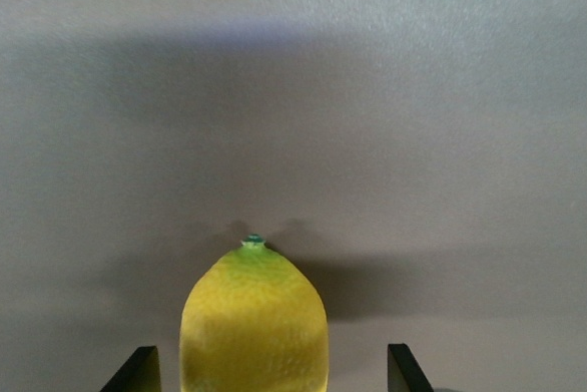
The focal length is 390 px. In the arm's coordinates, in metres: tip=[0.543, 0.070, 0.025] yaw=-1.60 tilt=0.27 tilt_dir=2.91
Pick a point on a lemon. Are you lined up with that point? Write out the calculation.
Lemon: at (254, 347)
Going straight down, the gripper lands at: (274, 350)
Error right in the picture ≈ -0.003 m
Error up in the picture ≈ 0.025 m
Picture right, in the arm's axes = (cos(yaw), sin(yaw)) = (cos(-1.60), sin(-1.60)) = (-0.029, -1.000)
Picture up, in the arm's axes = (-sin(yaw), cos(yaw)) = (1.000, -0.029)
Move = error right × picture right + error up × picture up = -0.003 × (-0.029, -1.000) + 0.025 × (1.000, -0.029) = (0.025, 0.002) m
New position = tip + move = (0.543, 0.070) + (0.025, 0.002) = (0.568, 0.072) m
Distance to move = √(0.025² + 0.002²) = 0.025 m
Lined up (within 0.02 m)? 0.025 ≥ 0.02, so no
